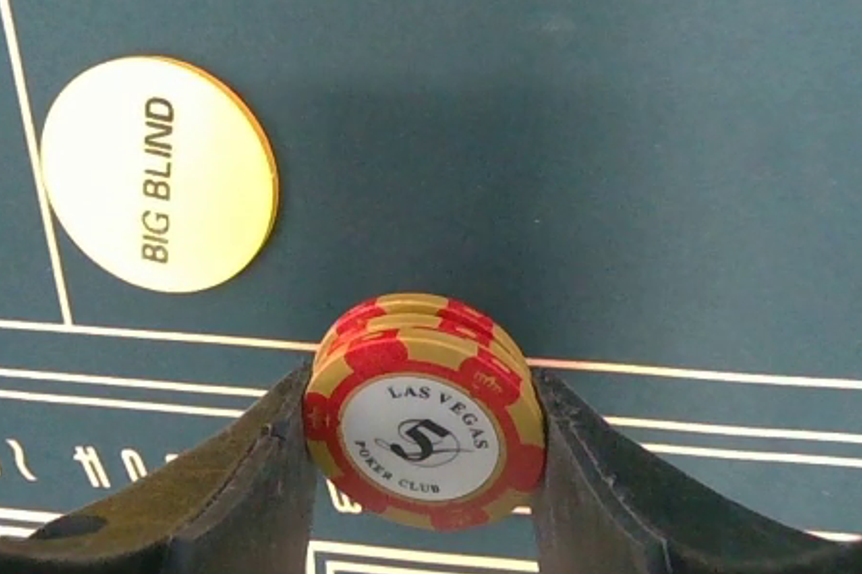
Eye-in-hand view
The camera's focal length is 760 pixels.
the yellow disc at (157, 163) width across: 0.048 m
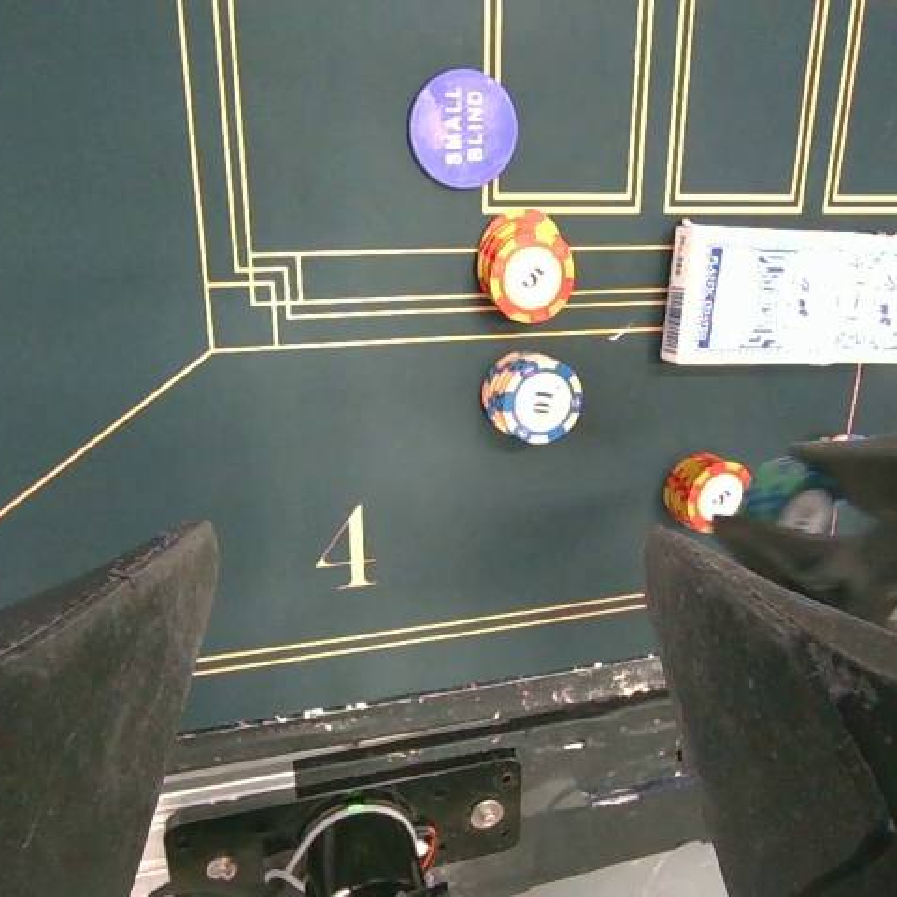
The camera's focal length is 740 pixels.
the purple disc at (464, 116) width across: 0.047 m
